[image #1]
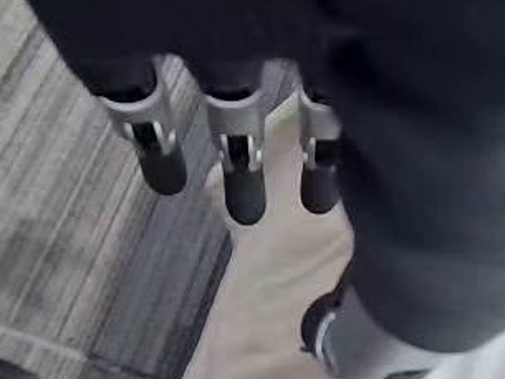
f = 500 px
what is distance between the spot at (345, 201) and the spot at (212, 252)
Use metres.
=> 0.599
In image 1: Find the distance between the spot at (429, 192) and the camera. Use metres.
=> 0.055
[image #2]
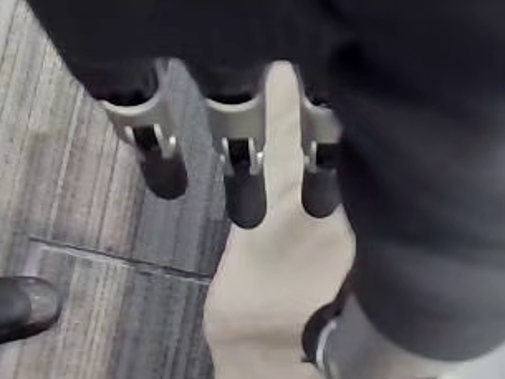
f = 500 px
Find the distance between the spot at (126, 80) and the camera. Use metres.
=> 0.123
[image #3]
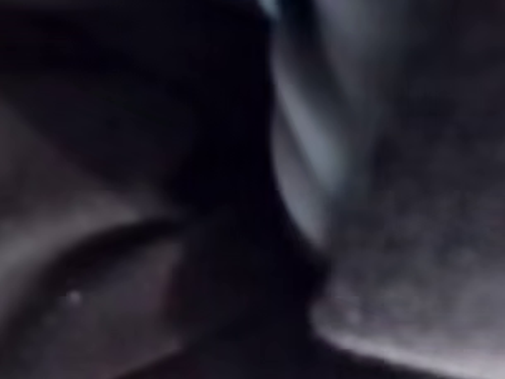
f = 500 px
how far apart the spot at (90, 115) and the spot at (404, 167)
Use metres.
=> 0.055
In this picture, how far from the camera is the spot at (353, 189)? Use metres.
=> 0.061
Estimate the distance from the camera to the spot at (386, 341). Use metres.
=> 0.058
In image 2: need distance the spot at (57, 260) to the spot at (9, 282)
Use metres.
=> 0.052
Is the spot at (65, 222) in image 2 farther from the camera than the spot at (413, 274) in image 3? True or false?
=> True
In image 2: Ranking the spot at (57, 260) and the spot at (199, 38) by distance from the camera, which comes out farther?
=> spot at (57, 260)
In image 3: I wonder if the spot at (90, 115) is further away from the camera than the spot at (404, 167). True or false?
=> True
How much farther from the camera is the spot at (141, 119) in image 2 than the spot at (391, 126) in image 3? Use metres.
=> 0.086
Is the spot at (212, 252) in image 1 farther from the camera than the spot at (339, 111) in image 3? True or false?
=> True
